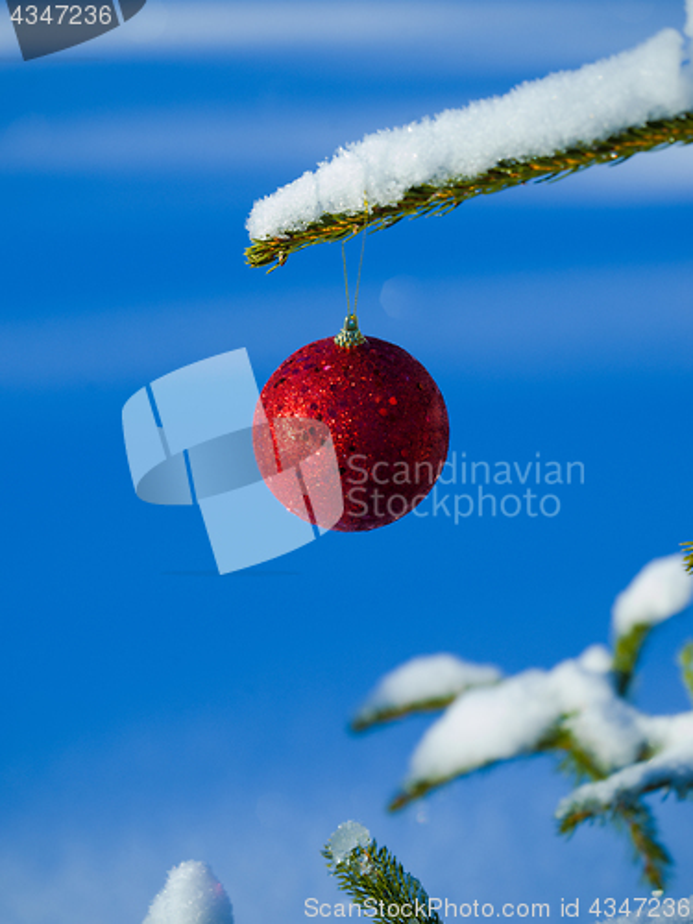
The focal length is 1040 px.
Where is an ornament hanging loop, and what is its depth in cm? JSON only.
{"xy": [352, 318], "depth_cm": 43.5}
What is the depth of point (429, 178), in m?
0.36
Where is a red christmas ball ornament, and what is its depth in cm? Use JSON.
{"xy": [350, 431], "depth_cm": 42.0}
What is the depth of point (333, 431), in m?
0.42
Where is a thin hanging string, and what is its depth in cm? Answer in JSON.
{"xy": [359, 268], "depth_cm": 42.3}
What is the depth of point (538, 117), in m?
0.33
